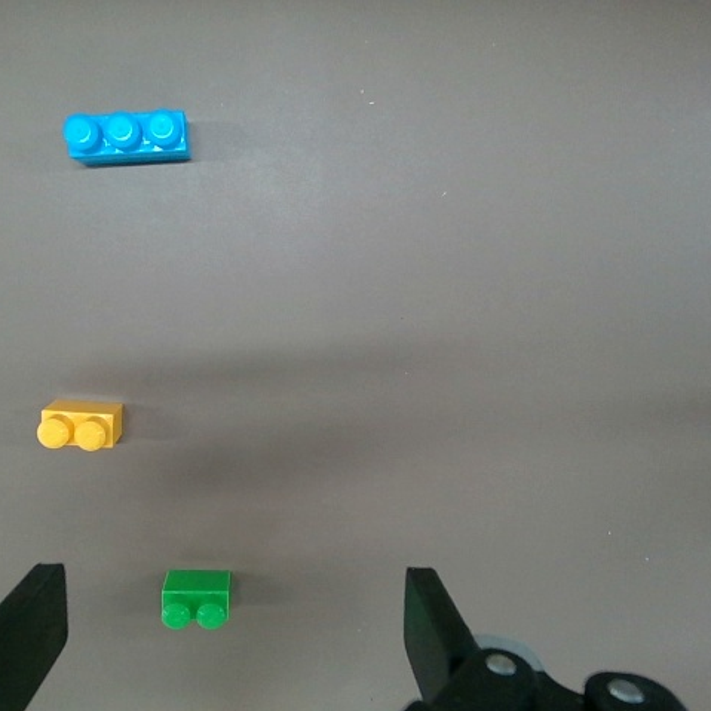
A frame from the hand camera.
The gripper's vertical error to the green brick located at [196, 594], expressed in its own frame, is 19 centimeters down.
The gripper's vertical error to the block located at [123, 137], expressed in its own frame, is 21 centimeters up.
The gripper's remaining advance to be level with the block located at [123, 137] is 30 centimeters.
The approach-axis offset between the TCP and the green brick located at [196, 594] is 36 centimeters.
